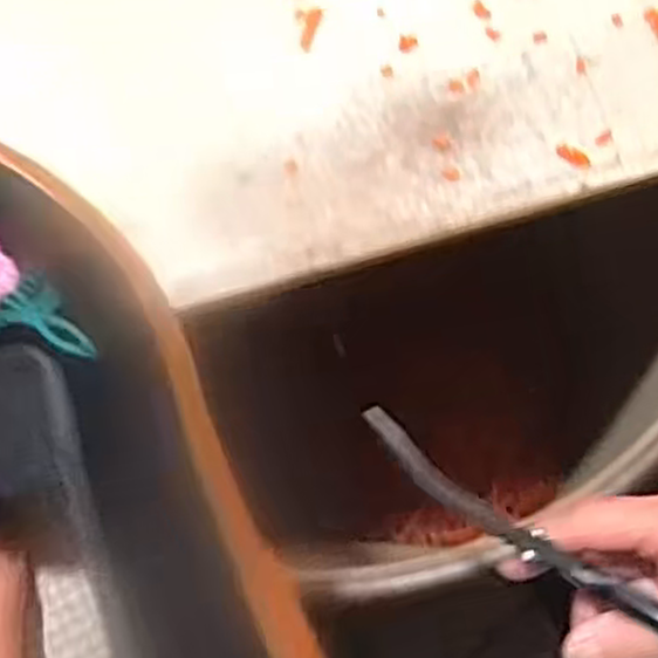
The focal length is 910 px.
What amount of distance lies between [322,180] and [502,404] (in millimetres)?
546

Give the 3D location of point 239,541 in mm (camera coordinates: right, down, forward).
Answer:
(-27, 65, 299)

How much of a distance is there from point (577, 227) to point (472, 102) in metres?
0.476

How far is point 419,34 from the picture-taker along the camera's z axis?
0.478 meters

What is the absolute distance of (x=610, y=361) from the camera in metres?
0.958

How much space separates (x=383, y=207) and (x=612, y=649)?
23.5 cm

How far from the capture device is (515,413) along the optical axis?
3.144 feet

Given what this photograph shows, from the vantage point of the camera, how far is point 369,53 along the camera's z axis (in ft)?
1.566

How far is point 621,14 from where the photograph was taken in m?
0.476

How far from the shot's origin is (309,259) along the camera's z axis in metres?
0.454

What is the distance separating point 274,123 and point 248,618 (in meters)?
0.262

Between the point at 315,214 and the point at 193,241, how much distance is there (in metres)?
0.062

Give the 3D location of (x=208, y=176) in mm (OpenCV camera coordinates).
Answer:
(-61, -79, 468)

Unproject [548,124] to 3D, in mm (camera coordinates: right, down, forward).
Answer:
(116, -108, 463)

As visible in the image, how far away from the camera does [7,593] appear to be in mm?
309

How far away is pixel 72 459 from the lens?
10.58 inches

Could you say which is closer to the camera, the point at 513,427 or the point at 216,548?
the point at 216,548

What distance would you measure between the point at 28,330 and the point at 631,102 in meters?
0.332

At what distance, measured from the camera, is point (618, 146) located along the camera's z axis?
0.458 meters
